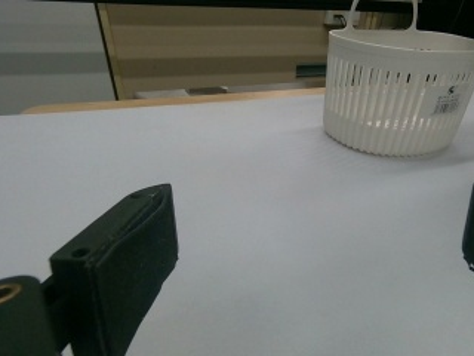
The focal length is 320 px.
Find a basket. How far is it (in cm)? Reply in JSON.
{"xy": [403, 89], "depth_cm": 27.6}
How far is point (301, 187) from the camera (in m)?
0.26
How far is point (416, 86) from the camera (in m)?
0.27
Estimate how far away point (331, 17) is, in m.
1.47
